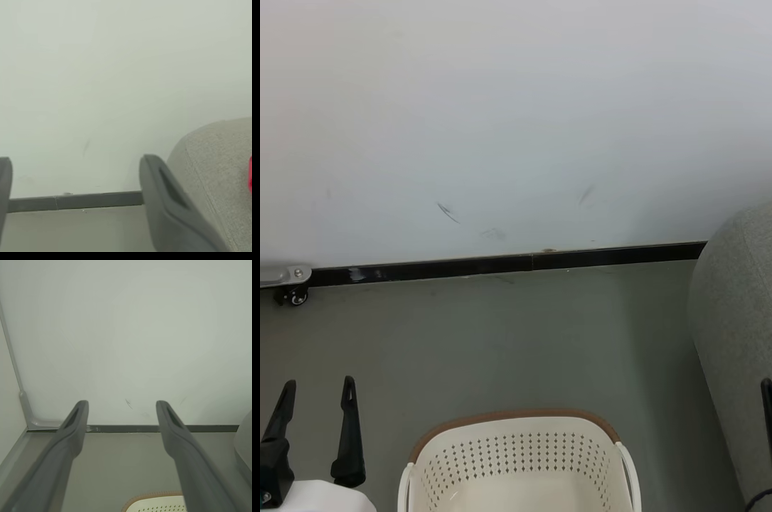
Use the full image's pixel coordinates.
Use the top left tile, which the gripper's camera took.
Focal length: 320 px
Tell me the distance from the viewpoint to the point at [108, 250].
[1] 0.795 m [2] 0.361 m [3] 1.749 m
1
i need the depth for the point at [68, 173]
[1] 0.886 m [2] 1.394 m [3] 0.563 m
1
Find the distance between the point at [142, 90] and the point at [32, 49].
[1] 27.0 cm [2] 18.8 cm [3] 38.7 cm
1
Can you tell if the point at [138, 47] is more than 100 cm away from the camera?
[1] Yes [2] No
2
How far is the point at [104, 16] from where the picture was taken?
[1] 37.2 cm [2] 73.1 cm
2
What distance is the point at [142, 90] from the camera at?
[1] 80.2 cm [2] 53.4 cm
1
